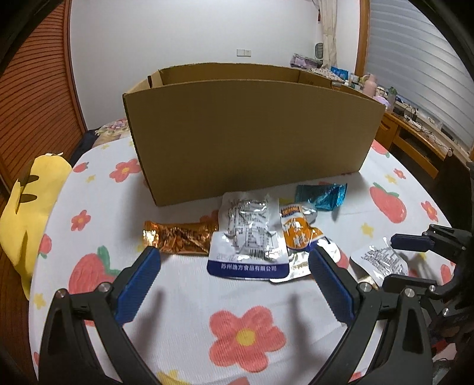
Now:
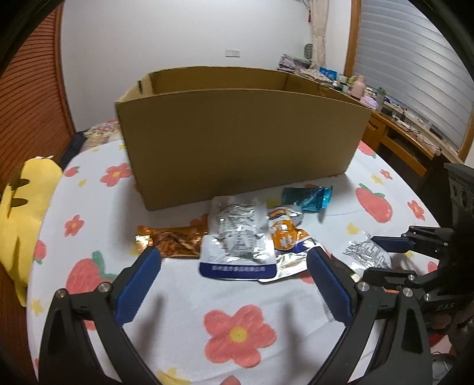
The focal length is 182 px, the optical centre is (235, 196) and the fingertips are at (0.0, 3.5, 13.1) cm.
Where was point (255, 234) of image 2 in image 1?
[267, 232]
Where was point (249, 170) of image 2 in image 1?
[261, 165]
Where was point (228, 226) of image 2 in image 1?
[239, 222]
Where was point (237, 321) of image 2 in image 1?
[245, 323]
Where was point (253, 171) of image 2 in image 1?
[265, 166]
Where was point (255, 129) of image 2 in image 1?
[268, 121]
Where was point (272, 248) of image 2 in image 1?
[284, 247]
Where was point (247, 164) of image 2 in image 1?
[260, 159]
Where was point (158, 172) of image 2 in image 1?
[167, 166]
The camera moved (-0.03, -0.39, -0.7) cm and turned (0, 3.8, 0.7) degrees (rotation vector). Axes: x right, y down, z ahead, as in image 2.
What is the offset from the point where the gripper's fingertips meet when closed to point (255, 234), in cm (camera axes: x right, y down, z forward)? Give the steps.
Match in image 1: (267, 232)
Lens distortion: small
With the camera's turn undone = (267, 232) rotated by (0, -3.8, -0.7) degrees = (255, 231)
Parallax in y = 231 - 234 = -3 px, too small to triangulate
Depth: about 15.8 cm
Right of the camera = (x - centre x) * depth / focal length = (255 - 235) * 15.8 / 182 = 1.7 cm
Down from the camera = (y - centre y) * depth / focal length = (234 - 196) * 15.8 / 182 = 3.3 cm
From the fingertips = (right, down, depth) - fingertips = (1.7, 3.3, 15.8) - (0.0, 3.5, 13.1) = (1.7, -0.2, 2.7) cm
Is that point where the fingertips would close? no
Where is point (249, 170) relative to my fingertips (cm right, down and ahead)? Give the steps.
Match in image 1: (261, 165)
Lens distortion: small
With the camera's turn undone = (261, 165) rotated by (0, -3.8, -0.7) degrees = (248, 165)
Parallax in y = 165 - 170 = -5 px, too small to triangulate
Depth: about 19.1 cm
Right of the camera = (x - centre x) * depth / focal length = (249 - 235) * 19.1 / 182 = 1.5 cm
Down from the camera = (y - centre y) * depth / focal length = (170 - 196) * 19.1 / 182 = -2.7 cm
From the fingertips = (right, down, depth) - fingertips = (1.5, -2.7, 19.1) - (0.0, 3.5, 13.1) = (1.5, -6.2, 6.0) cm
Is that point where the fingertips would close? no
